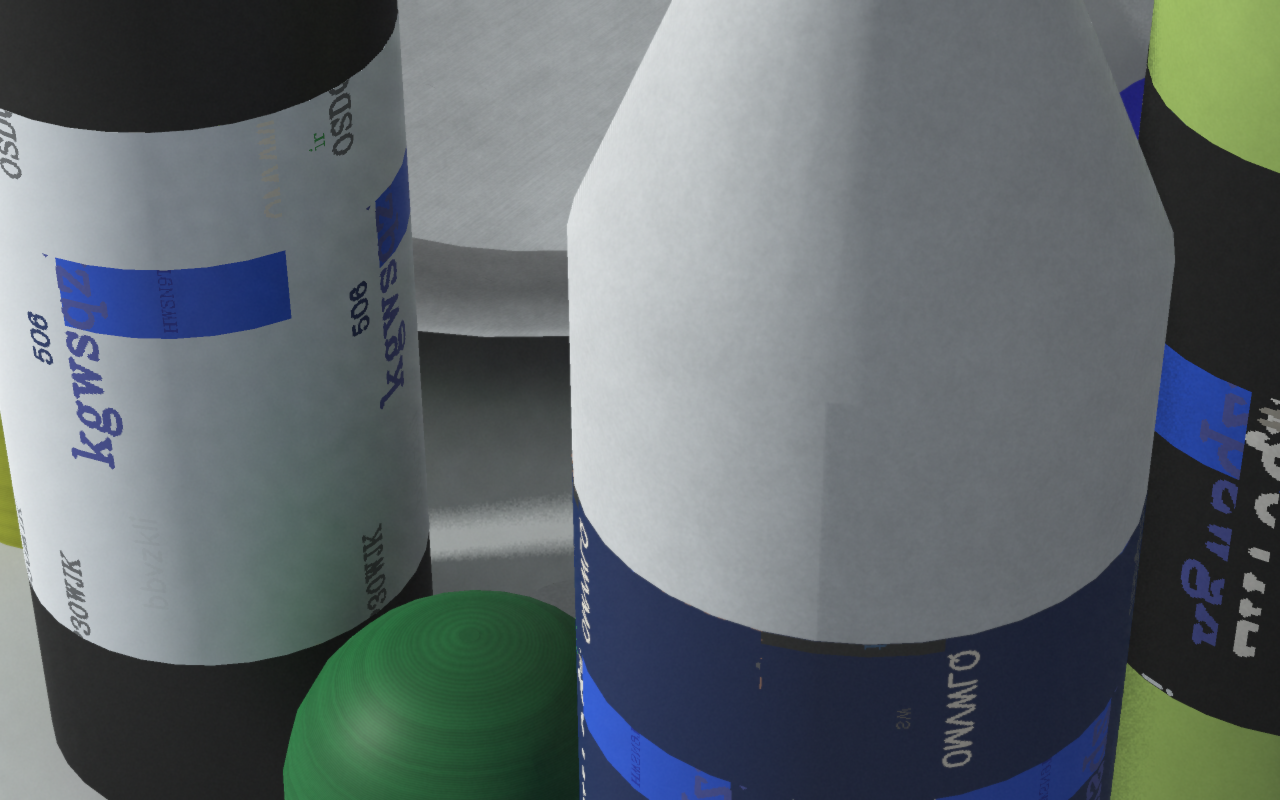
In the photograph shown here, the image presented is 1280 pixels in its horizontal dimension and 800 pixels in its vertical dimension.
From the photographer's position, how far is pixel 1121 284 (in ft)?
1.13

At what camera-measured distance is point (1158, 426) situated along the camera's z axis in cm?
48.7

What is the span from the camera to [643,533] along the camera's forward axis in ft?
1.18

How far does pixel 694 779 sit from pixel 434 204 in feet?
1.17

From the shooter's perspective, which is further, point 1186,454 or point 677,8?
point 1186,454

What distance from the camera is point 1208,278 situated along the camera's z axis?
0.46m

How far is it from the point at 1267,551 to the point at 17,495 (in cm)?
22.1

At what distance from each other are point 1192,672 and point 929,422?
0.612 feet

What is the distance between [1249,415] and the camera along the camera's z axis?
18.49 inches

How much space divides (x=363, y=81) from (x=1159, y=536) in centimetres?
15.6

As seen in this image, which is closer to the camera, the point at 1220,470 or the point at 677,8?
the point at 677,8

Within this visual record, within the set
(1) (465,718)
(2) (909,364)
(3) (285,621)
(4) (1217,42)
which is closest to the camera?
(2) (909,364)

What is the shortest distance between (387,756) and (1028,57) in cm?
19.4

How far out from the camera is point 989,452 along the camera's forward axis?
1.114 feet

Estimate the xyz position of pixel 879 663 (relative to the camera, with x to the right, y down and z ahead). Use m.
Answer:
(0.029, 0.032, 0.356)

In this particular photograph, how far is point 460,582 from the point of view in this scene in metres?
0.60

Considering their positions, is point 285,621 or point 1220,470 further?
point 285,621

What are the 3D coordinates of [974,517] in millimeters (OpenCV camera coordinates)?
(40, 14, 345)

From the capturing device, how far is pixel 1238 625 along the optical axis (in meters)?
0.49

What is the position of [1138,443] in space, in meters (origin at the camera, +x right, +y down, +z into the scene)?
(0.062, 0.005, 0.361)

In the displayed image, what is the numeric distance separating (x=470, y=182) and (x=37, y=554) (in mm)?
225

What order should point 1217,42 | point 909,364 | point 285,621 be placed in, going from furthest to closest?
point 285,621 → point 1217,42 → point 909,364

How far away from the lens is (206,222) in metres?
0.47
